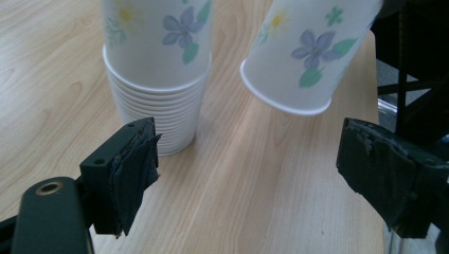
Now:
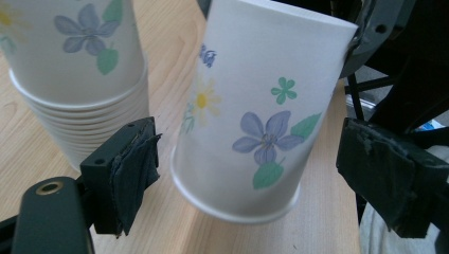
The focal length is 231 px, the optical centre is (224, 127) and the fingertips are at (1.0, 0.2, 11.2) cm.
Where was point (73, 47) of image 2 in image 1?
[170, 40]
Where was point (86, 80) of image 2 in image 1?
[170, 68]
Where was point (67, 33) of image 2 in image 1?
[169, 29]
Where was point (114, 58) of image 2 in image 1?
[195, 51]
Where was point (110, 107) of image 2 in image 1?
[180, 93]
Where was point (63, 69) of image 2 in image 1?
[156, 57]
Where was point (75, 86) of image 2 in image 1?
[161, 72]
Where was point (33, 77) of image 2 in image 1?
[129, 62]
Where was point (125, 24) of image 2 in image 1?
[208, 22]
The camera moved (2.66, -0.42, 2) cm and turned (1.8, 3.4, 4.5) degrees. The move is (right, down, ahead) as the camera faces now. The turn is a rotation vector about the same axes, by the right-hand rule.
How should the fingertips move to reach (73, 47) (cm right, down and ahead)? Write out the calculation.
In image 1: (170, 40)
Lens distortion: small
With the camera's turn undone = (170, 40) rotated by (-1.8, -3.4, -4.5) degrees = (150, 52)
Parallax in x = 150 − 73 = 77 px
Pixels from centre = 150 − 224 = -74 px
Depth = (focal length × move right − pixels from centre × move ahead) / parallax = (231 × 2.66 − (-74) × 2) / 77 = (614.46 − (-148)) / 77 = 762.46 / 77 = 9.9 cm
Right of the camera = (x − centre x) × depth / focal length = (73 − 224) × 9.9 / 231 = -6.5 cm
Down from the camera = (y − centre y) × depth / focal length = (47 − 127) × 9.9 / 231 = -3.4 cm
Offset = (right, down, depth) − fingertips = (-6.5, -3.4, 9.9) − (1.0, 0.2, 11.2) = (-7.5, -3.6, -1.3) cm
Is that point where the fingertips would close? no
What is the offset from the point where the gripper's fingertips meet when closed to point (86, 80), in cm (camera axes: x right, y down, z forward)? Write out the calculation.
In image 1: (170, 68)
Lens distortion: small
With the camera's turn undone = (170, 68) rotated by (-1.8, -3.4, -4.5) degrees = (152, 80)
Parallax in x = 152 − 86 = 66 px
Pixels from centre = 152 − 224 = -72 px
Depth = (focal length × move right − pixels from centre × move ahead) / parallax = (231 × 2.66 − (-72) × 2) / 66 = (614.46 − (-144)) / 66 = 758.46 / 66 = 11.5 cm
Right of the camera = (x − centre x) × depth / focal length = (86 − 224) × 11.5 / 231 = -6.9 cm
Down from the camera = (y − centre y) × depth / focal length = (80 − 127) × 11.5 / 231 = -2.3 cm
Offset = (right, down, depth) − fingertips = (-6.9, -2.3, 11.5) − (1.0, 0.2, 11.2) = (-7.9, -2.5, 0.3) cm
Is that point where the fingertips would close? no
